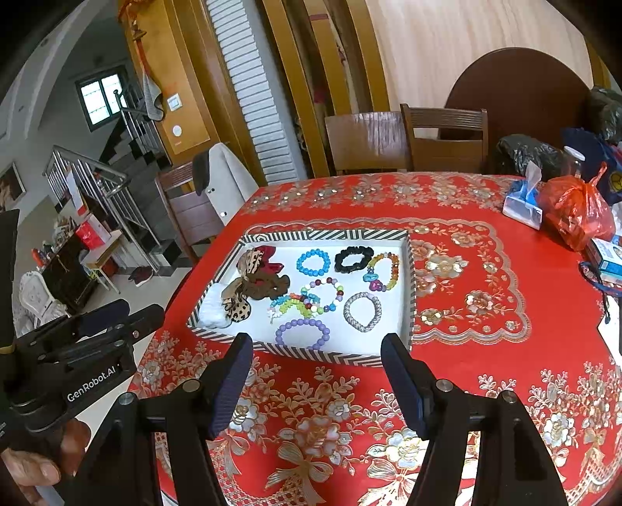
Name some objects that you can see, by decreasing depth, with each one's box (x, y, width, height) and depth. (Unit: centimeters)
- wooden chair: [155, 162, 69, 103], 102.2 cm
- wooden chair: [325, 112, 85, 63], 91.3 cm
- wooden chair: [400, 104, 88, 69], 81.3 cm
- white striped tray: [187, 229, 229, 138], 42.0 cm
- brown fabric scrunchie: [241, 270, 49, 30], 39.5 cm
- black scrunchie: [334, 246, 40, 28], 38.5 cm
- colorful bead bracelet: [363, 253, 36, 39], 35.3 cm
- colorful bead bracelet: [301, 277, 43, 37], 34.3 cm
- white fluffy scrunchie: [199, 283, 32, 45], 34.2 cm
- colorful bead bracelet: [275, 318, 55, 32], 31.6 cm

